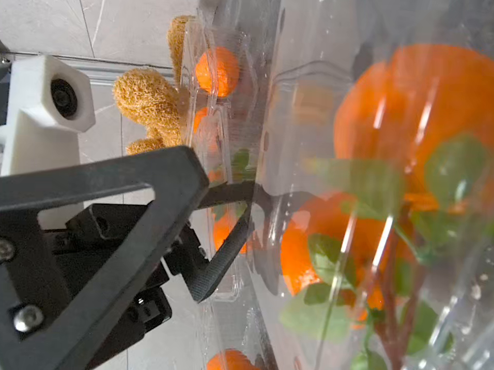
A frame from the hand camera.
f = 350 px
how wide the orange at (219, 60) is? Tell me briefly. Somewhere near 51 mm.
